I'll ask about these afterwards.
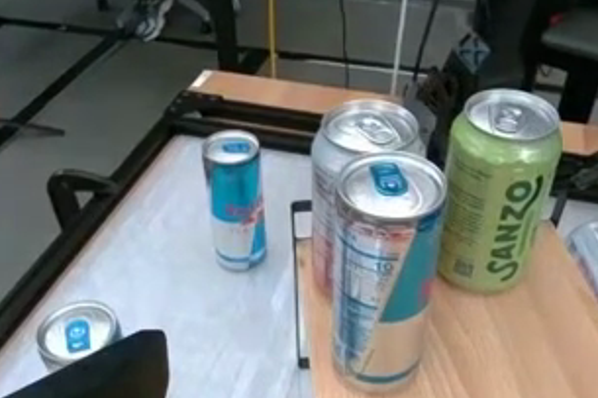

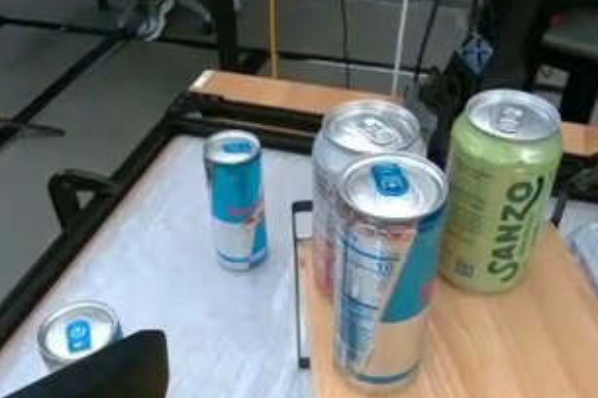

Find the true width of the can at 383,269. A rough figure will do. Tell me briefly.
It measures about 2 in.
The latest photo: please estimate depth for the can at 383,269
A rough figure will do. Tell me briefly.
12 in.
